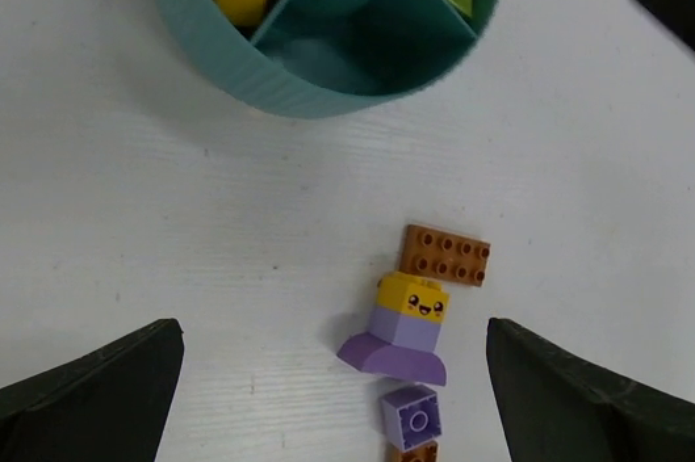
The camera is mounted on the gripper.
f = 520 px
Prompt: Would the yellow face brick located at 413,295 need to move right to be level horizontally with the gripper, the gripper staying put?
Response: no

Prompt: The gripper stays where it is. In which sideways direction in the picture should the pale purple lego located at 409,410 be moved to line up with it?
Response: left

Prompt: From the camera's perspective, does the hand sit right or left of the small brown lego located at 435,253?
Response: left

